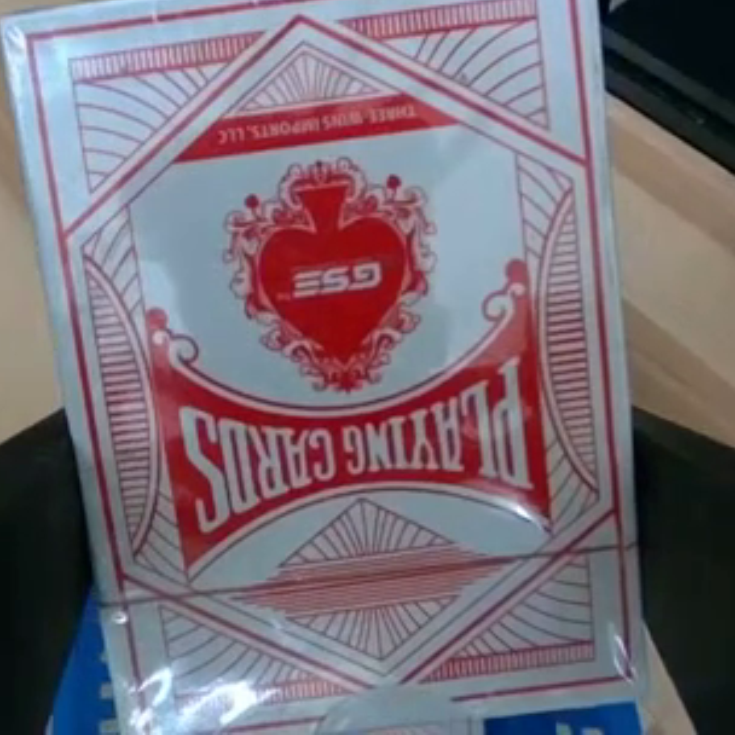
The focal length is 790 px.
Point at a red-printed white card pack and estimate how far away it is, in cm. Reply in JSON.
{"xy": [315, 143], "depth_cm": 8.7}
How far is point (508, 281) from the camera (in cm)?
9.0
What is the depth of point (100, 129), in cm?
8.7
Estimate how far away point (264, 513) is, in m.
0.09
